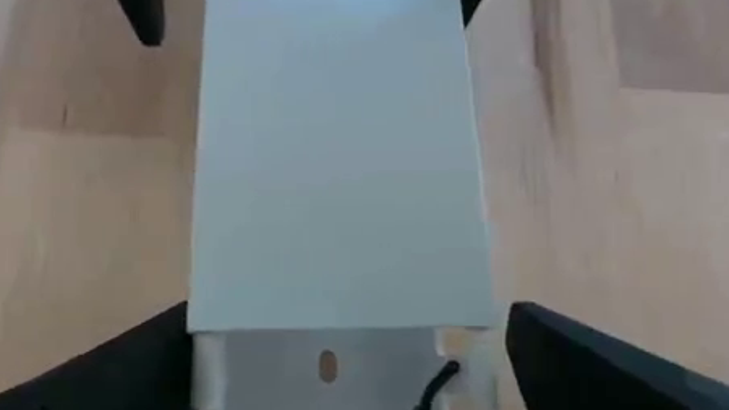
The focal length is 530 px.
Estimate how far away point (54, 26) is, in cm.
15.4
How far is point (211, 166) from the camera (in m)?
0.091
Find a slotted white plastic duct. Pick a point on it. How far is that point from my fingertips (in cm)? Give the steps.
Where the fingertips would meet: at (362, 324), depth ≈ 11.0 cm
Slotted white plastic duct: at (339, 268), depth ≈ 8.6 cm
Ahead = object depth − fingertip depth = 8.6 − 11.0 = -2.4 cm
Right of the fingertips ≈ -0.6 cm
Down from the fingertips ≈ -1.3 cm
Total distance = √(ahead² + right² + down²) = √((-2.4)² + (-0.6)² + (-1.3)²) = 2.8 cm
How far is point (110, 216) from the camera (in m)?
0.140
